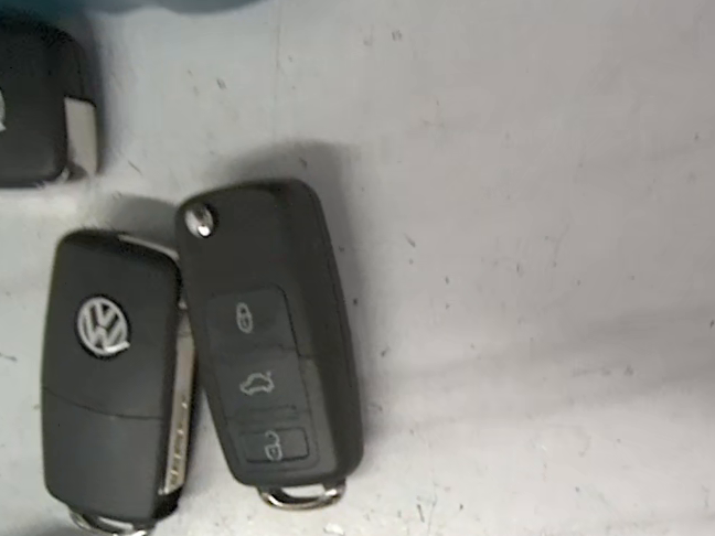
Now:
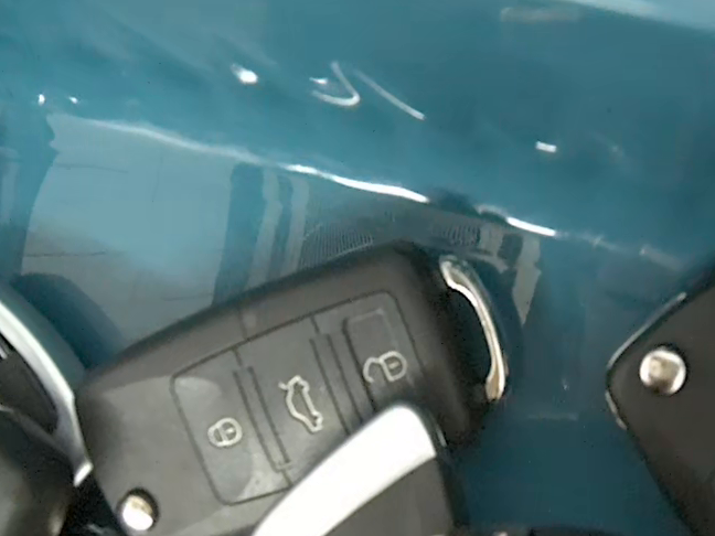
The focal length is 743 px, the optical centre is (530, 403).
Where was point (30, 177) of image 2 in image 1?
out of view
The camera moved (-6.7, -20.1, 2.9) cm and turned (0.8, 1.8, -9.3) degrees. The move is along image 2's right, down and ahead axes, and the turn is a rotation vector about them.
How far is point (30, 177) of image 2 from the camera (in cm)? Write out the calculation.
In image 1: out of view, so can't triangulate
Depth by eye ≈ 13.0 cm
